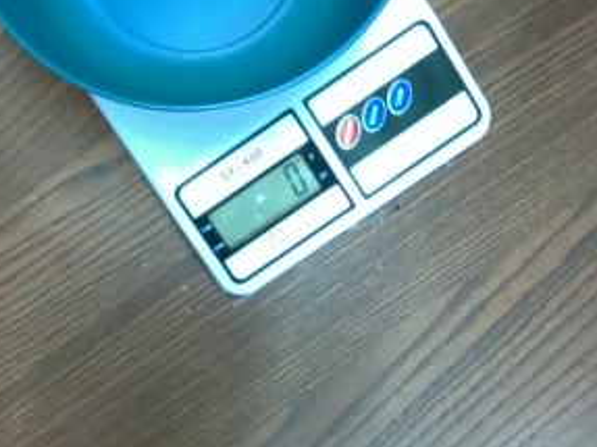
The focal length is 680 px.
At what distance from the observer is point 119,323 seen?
1.085 feet

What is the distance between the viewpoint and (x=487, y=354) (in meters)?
0.351

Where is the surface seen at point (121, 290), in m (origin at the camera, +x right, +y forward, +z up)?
(-0.089, 0.331, -0.034)

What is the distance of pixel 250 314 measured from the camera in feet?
1.110

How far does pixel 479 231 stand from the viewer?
1.159ft

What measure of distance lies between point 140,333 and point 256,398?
0.221 ft

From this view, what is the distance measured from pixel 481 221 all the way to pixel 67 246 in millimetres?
208

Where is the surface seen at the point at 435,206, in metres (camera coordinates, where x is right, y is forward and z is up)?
(0.067, 0.351, 0.007)

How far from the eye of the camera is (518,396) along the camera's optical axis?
35.2 cm

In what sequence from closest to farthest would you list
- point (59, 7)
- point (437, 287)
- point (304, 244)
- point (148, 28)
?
1. point (59, 7)
2. point (148, 28)
3. point (304, 244)
4. point (437, 287)

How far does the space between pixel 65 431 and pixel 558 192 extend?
0.276 metres

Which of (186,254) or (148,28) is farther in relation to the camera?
(186,254)

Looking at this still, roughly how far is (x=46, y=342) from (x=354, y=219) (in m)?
0.165

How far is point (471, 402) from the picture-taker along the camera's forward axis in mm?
350

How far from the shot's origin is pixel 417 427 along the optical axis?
34.6cm

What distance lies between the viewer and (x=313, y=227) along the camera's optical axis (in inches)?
12.92

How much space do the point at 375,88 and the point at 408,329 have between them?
11.9cm

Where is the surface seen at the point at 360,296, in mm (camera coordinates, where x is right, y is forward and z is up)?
(30, 345, -37)

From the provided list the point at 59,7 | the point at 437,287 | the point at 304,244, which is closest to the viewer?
the point at 59,7

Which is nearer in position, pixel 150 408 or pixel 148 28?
pixel 148 28

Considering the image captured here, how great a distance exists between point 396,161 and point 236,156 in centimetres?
7.6

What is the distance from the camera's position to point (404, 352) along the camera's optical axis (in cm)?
34.7

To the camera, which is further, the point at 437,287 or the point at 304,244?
the point at 437,287
